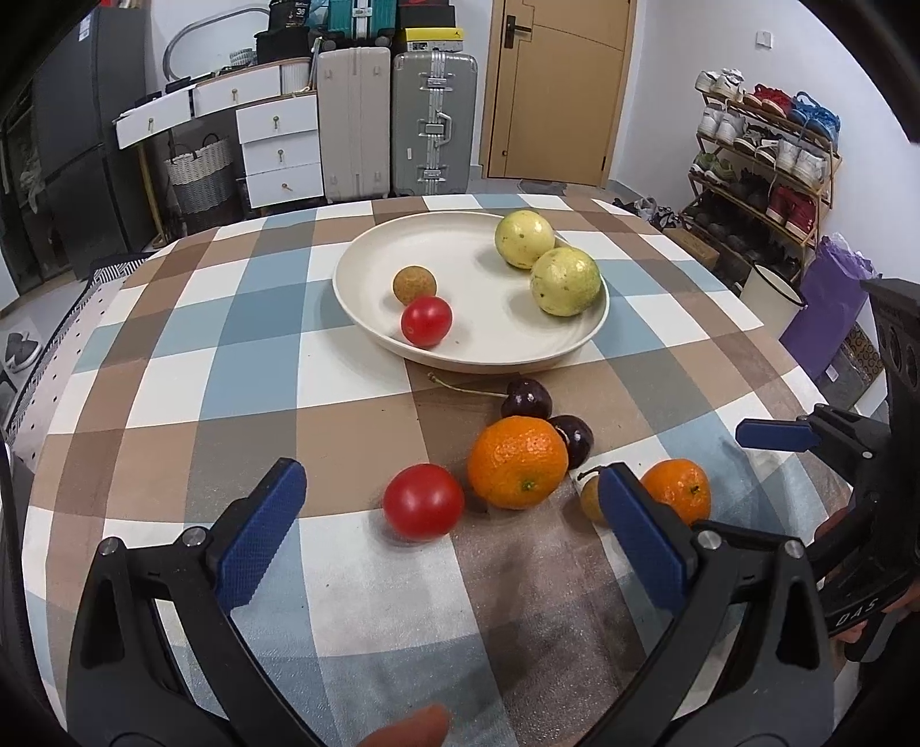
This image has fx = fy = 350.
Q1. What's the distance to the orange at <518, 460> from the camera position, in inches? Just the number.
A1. 6.0

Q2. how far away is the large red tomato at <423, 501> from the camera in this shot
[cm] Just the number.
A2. 14.6

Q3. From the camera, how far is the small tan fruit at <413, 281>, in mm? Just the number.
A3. 263

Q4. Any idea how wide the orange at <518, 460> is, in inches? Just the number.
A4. 1.9

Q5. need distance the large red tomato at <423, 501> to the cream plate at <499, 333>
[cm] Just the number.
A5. 15.7

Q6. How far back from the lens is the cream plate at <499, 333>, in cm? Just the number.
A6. 26.9

